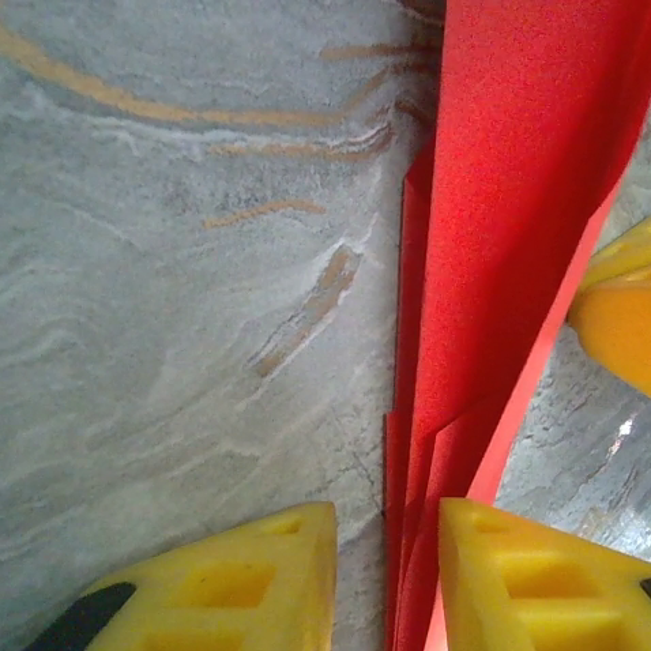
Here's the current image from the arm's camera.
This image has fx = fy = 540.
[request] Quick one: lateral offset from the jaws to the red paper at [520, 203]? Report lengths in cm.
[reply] 2.6 centimeters right to line up with the red paper at [520, 203].
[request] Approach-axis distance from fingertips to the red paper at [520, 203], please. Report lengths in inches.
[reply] About 1.4 inches, forward only.
